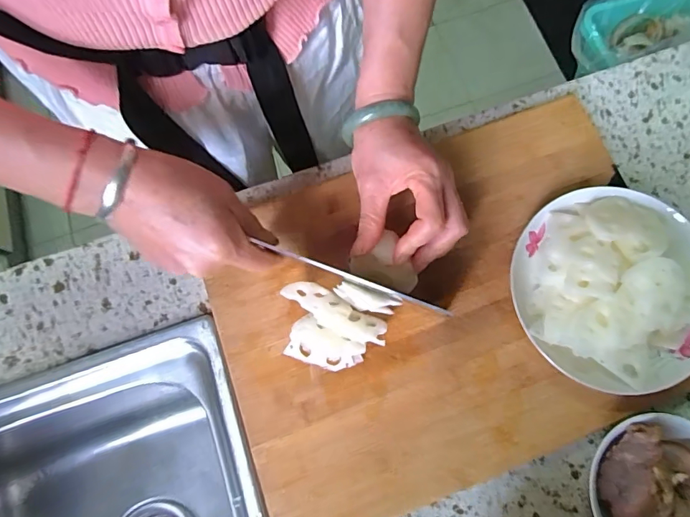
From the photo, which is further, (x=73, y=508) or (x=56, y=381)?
(x=73, y=508)

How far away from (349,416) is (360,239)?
148 millimetres

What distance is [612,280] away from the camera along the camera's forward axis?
33.9 cm

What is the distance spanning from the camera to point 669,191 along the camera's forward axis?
423 millimetres

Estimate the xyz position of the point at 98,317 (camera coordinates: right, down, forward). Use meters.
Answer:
(-0.226, 0.055, 0.467)

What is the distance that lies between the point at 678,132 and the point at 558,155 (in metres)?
0.145

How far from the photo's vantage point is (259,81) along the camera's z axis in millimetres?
392

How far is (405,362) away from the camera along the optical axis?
0.394m

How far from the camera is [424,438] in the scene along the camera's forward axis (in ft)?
1.229

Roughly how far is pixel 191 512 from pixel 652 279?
0.585 metres

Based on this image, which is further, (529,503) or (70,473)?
(70,473)

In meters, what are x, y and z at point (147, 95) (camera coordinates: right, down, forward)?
(-0.148, -0.125, 0.376)

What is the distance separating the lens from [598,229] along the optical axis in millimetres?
359

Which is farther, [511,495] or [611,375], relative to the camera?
[511,495]

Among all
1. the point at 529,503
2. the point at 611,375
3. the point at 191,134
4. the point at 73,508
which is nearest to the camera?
the point at 611,375

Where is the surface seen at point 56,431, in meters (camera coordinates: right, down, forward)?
(-0.361, 0.221, 0.644)

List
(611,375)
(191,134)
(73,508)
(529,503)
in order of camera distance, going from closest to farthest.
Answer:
1. (611,375)
2. (529,503)
3. (191,134)
4. (73,508)

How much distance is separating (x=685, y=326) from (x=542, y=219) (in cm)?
14.5

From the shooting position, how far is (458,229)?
0.352m

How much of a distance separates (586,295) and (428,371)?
143mm

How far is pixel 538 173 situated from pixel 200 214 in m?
0.302

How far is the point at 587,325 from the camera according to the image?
1.115ft

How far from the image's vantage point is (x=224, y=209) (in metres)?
0.333
